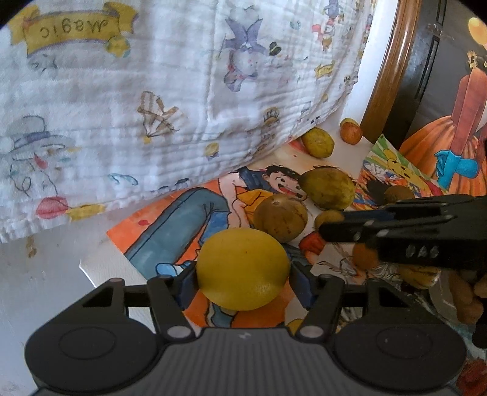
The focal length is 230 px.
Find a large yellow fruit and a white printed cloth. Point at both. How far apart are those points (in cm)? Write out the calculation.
Large yellow fruit: pixel (241, 267), depth ~ 11.8 cm
White printed cloth: pixel (152, 106), depth ~ 11.8 cm
Offset across the image ~ 10.9 cm
Depth offset = 11.8 - 11.8 = 0.0 cm
Straight-line distance = sqrt(offset across the image**2 + depth offset**2) = sqrt(10.9**2 + 0.0**2) = 10.9 cm
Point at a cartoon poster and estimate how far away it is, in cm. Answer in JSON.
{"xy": [170, 225], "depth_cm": 19.1}
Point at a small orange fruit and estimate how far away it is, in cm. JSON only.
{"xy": [363, 255], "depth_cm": 20.2}
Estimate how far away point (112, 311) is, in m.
0.063
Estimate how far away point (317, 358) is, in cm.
4.7
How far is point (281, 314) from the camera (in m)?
0.153
